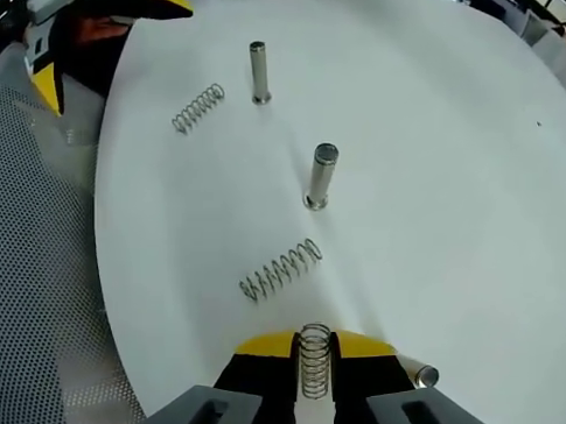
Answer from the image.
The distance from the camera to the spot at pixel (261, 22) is 265 millimeters.
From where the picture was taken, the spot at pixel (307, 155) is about 181 millimeters away.
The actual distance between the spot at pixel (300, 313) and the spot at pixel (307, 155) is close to 112 millimeters.
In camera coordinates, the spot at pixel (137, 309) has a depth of 142 millimeters.
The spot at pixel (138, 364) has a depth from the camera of 127 millimeters.
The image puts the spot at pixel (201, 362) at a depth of 130 millimeters.
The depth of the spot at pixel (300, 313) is 141 millimeters.
